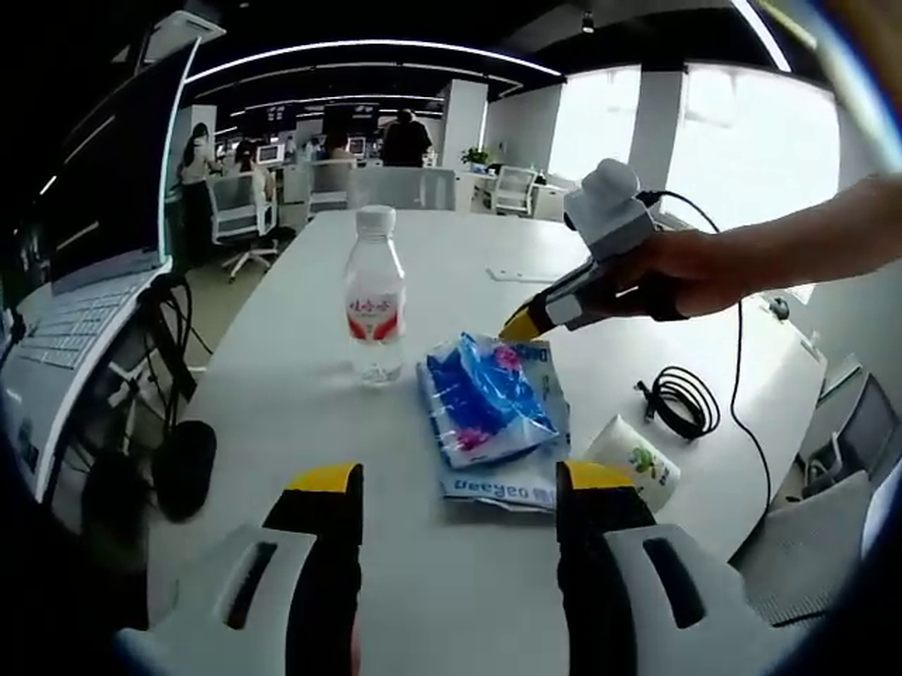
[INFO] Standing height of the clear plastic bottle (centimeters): 17.1
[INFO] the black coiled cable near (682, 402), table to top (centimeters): 2.0
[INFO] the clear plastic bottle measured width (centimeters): 5.0
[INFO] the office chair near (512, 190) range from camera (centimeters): 306.0
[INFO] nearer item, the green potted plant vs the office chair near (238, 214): office chair
